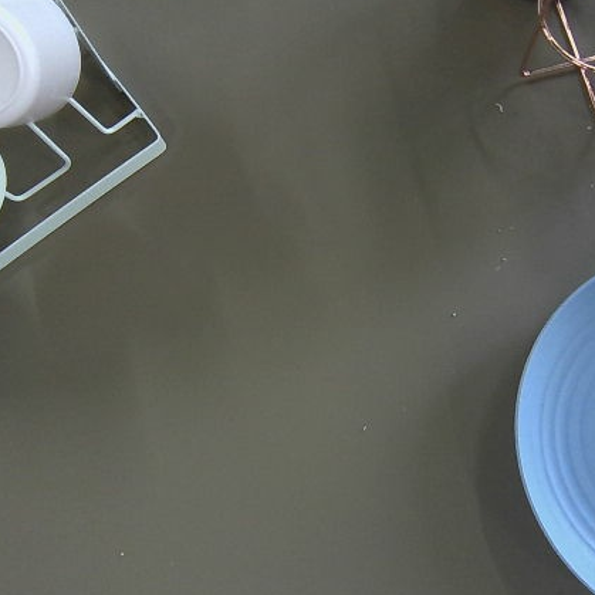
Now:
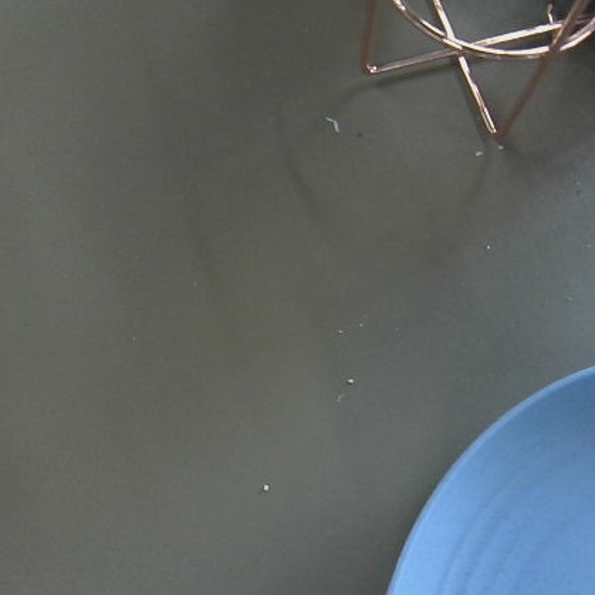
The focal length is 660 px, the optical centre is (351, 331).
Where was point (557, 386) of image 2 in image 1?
out of view
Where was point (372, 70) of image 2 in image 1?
[526, 74]
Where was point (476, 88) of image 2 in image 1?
[590, 87]
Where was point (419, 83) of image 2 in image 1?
[554, 82]
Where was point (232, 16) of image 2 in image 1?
[439, 38]
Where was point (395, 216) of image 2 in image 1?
[535, 164]
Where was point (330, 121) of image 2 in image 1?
[497, 105]
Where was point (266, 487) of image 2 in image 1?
[454, 314]
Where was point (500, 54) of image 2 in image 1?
out of view
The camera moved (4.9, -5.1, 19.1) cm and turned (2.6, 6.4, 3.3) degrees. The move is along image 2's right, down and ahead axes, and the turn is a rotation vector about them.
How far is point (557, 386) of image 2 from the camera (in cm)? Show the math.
Match in image 1: out of view, so can't triangulate
Estimated depth ≈ 22.4 cm
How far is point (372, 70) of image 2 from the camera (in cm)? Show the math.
Match in image 1: (526, 74)
Lens distortion: small
Without the rotation = (526, 74) rotated by (-2.6, -6.4, -3.3) degrees = (433, 106)
Disparity in x = 433 - 372 = 61 px
Pixels from centre = 433 - 351 = 82 px
Depth = (focal length · move right - pixels from centre · move ahead) / disparity = (660 · 4.9 - 82 · 19.1) / 61 = (3234 - 1566.2) / 61 = 1667.8 / 61 = 27.3 cm
